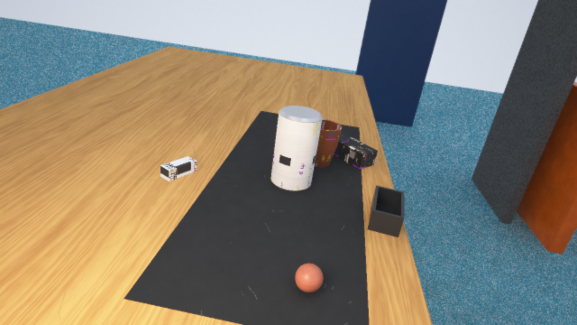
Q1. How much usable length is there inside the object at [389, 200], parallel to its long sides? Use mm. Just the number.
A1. 71

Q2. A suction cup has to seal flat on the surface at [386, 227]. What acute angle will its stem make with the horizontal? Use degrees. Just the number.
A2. 0

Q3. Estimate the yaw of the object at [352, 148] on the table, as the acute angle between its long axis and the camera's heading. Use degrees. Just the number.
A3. 41

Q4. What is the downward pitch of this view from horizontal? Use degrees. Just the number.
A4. 25

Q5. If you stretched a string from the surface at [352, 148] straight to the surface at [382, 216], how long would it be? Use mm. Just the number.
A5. 217

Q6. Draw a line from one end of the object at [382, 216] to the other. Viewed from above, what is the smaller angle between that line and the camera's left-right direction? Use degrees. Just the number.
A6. 75

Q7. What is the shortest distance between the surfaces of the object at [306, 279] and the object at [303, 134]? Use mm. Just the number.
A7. 189

